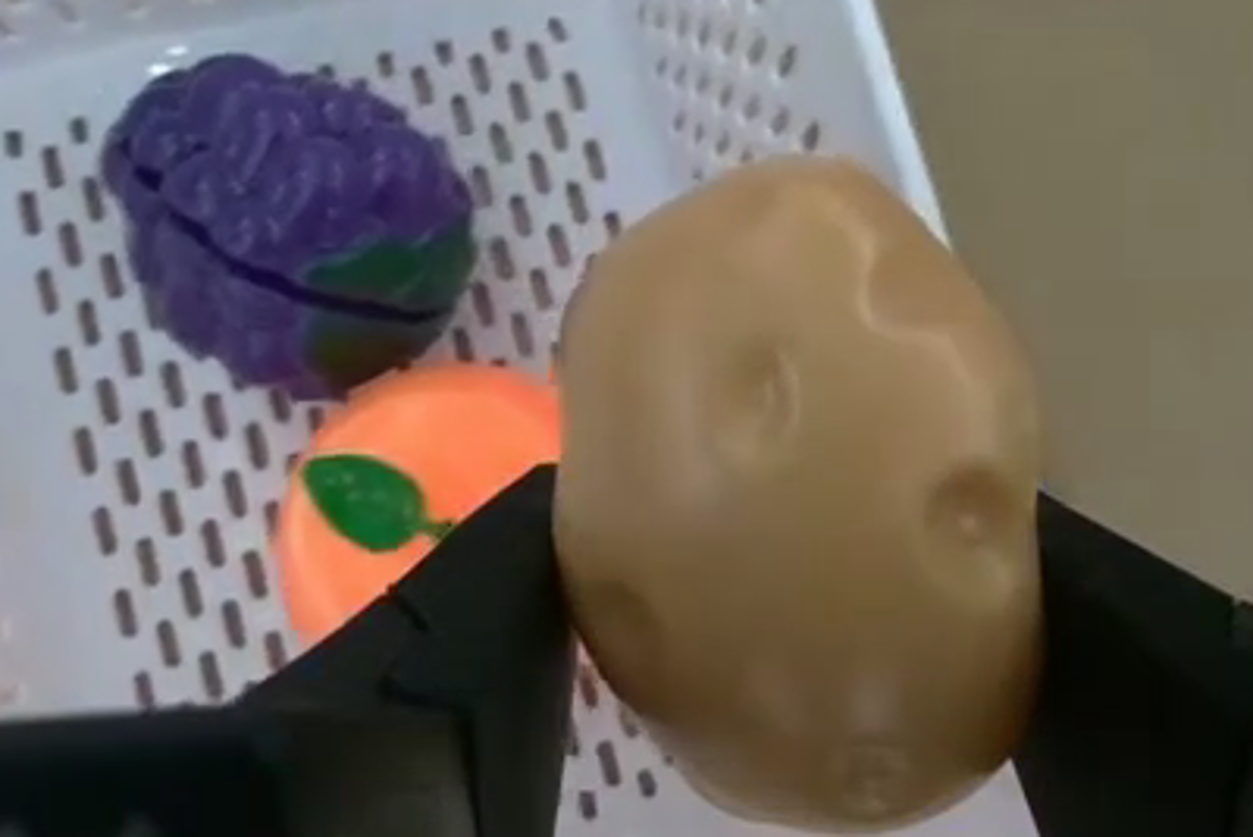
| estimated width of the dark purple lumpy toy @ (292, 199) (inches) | 2.2 |
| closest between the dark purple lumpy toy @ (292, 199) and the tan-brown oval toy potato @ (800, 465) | tan-brown oval toy potato |
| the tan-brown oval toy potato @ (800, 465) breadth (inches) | 1.6 |
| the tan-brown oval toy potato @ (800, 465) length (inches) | 2.3 |
